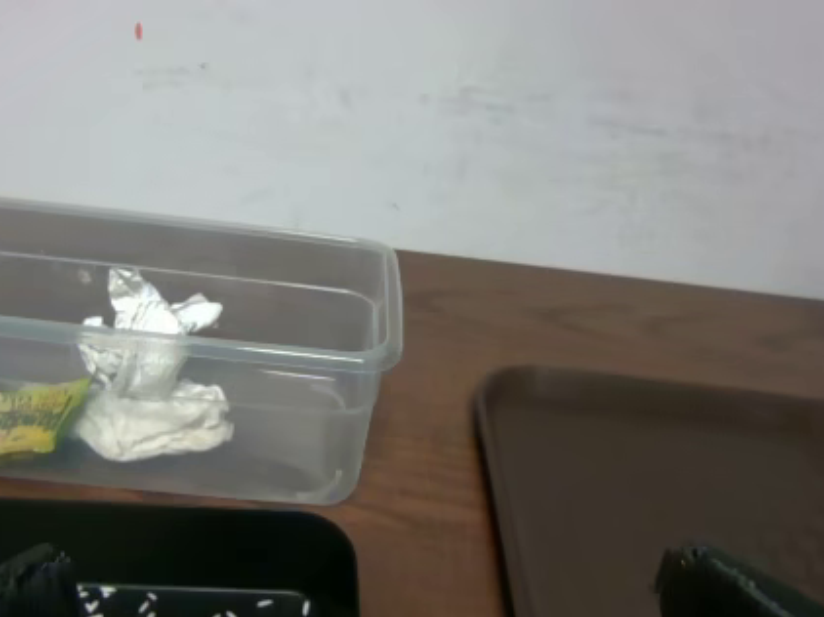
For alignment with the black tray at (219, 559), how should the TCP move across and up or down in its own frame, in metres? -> left: 0.06 metres, down: 0.13 metres
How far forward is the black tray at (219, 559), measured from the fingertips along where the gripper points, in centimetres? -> 13 centimetres
